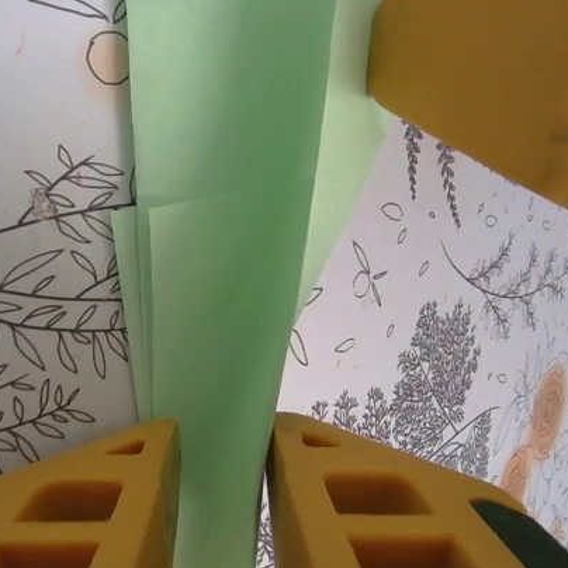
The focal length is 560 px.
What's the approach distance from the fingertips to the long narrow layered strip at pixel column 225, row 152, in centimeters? 1.7 centimeters
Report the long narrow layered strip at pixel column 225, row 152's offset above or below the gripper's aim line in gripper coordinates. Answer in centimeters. Up by 4.5 centimeters
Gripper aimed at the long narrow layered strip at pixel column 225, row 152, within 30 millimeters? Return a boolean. False
